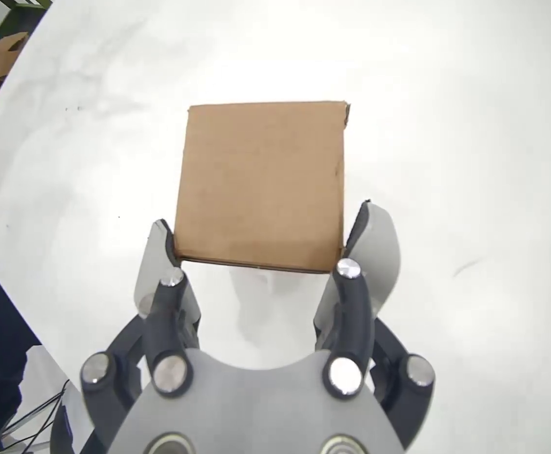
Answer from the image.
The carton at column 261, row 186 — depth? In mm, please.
It's about 104 millimeters away.
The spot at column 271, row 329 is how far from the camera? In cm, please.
Maybe 19.1 centimeters.
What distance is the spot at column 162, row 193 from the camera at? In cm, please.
I'd say 22.6 centimeters.
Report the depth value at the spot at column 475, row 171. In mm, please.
Around 168 millimeters.
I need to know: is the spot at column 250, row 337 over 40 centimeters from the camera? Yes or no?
no
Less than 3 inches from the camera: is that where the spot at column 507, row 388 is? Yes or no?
no
